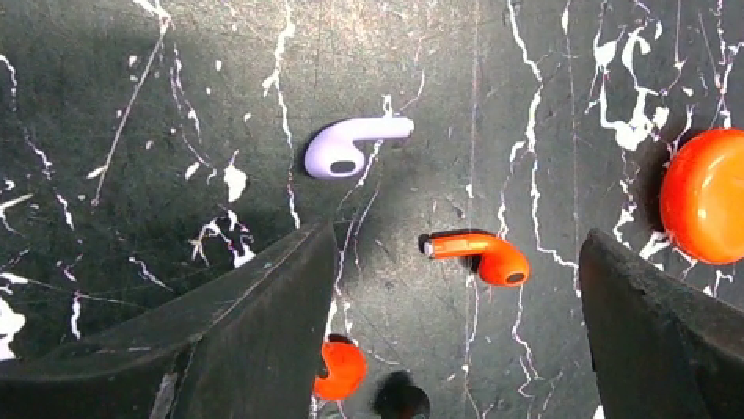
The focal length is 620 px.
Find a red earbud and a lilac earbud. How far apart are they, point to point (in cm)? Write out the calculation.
Red earbud: pixel (501, 261), depth ≈ 18.8 cm
Lilac earbud: pixel (335, 156), depth ≈ 17.0 cm
Difference across the image ≈ 5.7 cm
Depth difference = 18.8 − 17.0 = 1.8 cm
Distance = √(difference across the image² + depth difference²) = √(5.7² + 1.8²) = 6.0 cm
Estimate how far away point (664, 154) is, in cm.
22.5
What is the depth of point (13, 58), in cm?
13.8
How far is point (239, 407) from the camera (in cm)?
8.8
